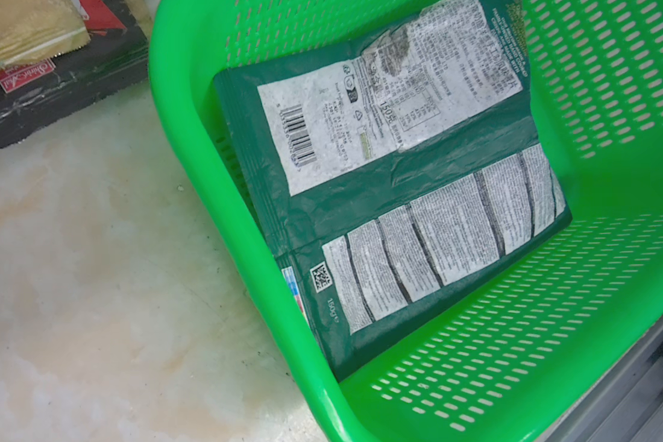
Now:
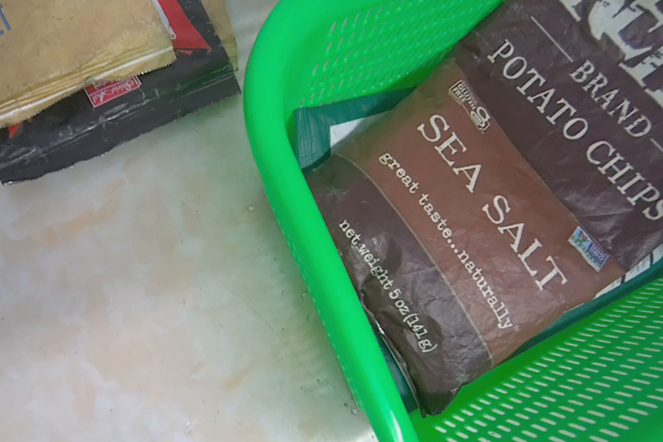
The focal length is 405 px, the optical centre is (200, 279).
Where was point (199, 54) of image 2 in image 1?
[115, 34]
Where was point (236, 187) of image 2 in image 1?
[164, 168]
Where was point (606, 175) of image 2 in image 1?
moved
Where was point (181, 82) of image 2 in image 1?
[98, 64]
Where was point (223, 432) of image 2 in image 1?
[167, 413]
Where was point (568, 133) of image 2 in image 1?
moved
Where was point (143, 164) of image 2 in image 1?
[66, 150]
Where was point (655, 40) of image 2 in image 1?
moved
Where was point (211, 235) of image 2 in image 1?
[142, 218]
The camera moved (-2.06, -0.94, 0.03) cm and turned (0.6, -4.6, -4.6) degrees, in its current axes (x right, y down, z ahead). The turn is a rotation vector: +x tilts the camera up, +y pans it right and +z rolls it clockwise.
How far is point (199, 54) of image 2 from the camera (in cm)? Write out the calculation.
Match in image 1: (115, 34)
Lens distortion: small, but non-square pixels can throw off triangulation
Depth by eye ≈ 25.0 cm
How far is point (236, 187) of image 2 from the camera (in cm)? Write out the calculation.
Match in image 1: (164, 168)
Lens distortion: small, but non-square pixels can throw off triangulation
Depth by eye ≈ 26.5 cm
